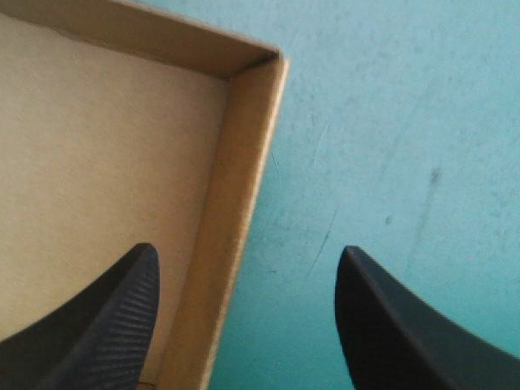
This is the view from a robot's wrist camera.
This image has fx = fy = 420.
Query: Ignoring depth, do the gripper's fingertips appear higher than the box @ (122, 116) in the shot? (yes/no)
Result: no
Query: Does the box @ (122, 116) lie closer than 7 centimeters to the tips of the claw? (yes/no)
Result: no
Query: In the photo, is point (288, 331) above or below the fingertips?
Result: below
